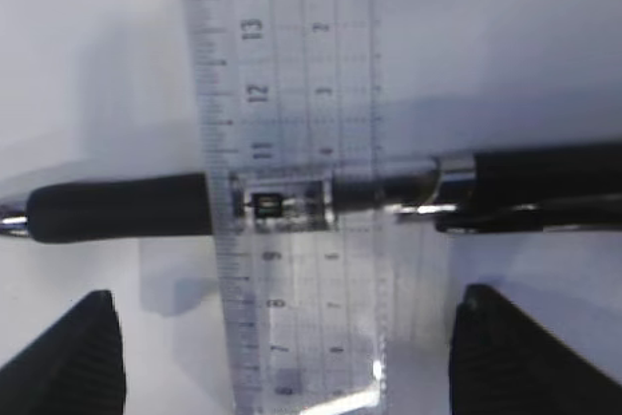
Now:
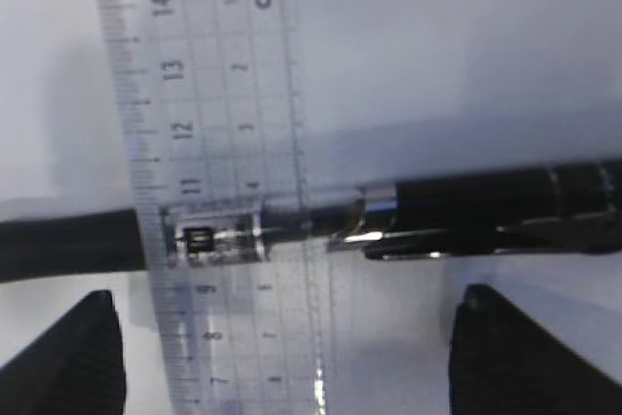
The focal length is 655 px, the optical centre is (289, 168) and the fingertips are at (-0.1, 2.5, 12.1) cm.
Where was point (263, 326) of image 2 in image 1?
[327, 295]
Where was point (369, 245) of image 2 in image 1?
[442, 217]
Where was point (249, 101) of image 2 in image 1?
[329, 63]
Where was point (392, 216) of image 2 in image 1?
[469, 187]
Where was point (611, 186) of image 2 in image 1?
out of view
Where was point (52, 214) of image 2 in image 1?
[118, 177]
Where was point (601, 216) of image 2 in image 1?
out of view
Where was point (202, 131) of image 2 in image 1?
[278, 94]
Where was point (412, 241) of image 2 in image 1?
[488, 215]
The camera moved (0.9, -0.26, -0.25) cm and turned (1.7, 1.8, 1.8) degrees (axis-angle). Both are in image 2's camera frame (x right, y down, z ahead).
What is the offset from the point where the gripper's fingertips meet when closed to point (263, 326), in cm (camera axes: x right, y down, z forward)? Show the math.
Match in image 1: (327, 295)
Lens distortion: small
Corrected for the turn = (327, 295) rotated by (-1.7, -1.8, -1.8) degrees = (311, 314)
Parallax in x = 311 - 263 = 48 px
Pixels from centre = 311 - 289 = 22 px
Depth = (focal length * move right - pixels from centre * move ahead) / parallax = (655 * 0.9 - 22 * (-0.25)) / 48 = (589.5 - (-5.5)) / 48 = 595 / 48 = 12.4 cm
Right of the camera = (x - centre x) * depth / focal length = (263 - 289) * 12.4 / 655 = -0.5 cm
Down from the camera = (y - centre y) * depth / focal length = (326 - 168) * 12.4 / 655 = 3.0 cm
Offset = (right, down, depth) - fingertips = (-0.5, 3.0, 12.4) - (-0.1, 2.5, 12.1) = (-0.4, 0.5, 0.3) cm
Is that point where the fingertips would close? yes
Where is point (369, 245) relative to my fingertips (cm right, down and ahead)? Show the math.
Match in image 1: (442, 217)
Lens distortion: small
Corrected for the turn = (442, 217) rotated by (-1.7, -1.8, -1.8) degrees = (423, 232)
Parallax in x = 423 - 369 = 54 px
Pixels from centre = 423 - 289 = 134 px
Depth = (focal length * move right - pixels from centre * move ahead) / parallax = (655 * 0.9 - 134 * (-0.25)) / 54 = (589.5 - (-33.5)) / 54 = 623 / 54 = 11.5 cm
Right of the camera = (x - centre x) * depth / focal length = (369 - 289) * 11.5 / 655 = 1.4 cm
Down from the camera = (y - centre y) * depth / focal length = (245 - 168) * 11.5 / 655 = 1.4 cm
Offset = (right, down, depth) - fingertips = (1.4, 1.4, 11.5) - (-0.1, 2.5, 12.1) = (1.5, -1.1, -0.6) cm
Is that point where the fingertips would close? maybe
